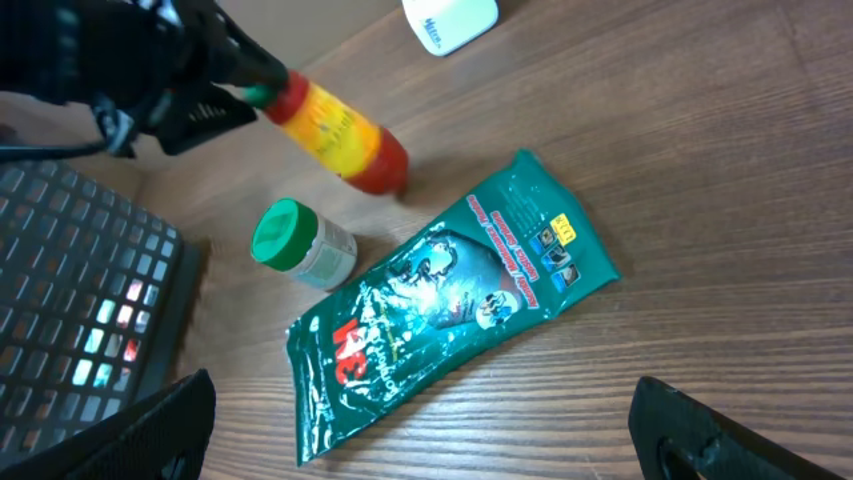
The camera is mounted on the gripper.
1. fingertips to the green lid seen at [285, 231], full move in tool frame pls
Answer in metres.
left by 0.122 metres; down by 0.081 metres; forward by 0.276 metres
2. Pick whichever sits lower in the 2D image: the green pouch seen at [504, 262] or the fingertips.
the fingertips
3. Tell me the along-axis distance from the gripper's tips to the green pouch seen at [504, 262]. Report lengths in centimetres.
21.3 centimetres
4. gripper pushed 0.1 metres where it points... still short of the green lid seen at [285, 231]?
yes
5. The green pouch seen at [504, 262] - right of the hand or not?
yes
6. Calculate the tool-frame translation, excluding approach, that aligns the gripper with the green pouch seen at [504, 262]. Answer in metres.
right by 0.060 metres; down by 0.077 metres
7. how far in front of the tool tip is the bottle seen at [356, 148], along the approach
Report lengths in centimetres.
29.3 centimetres
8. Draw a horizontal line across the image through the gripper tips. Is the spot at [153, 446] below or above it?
below
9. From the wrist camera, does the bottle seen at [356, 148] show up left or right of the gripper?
left
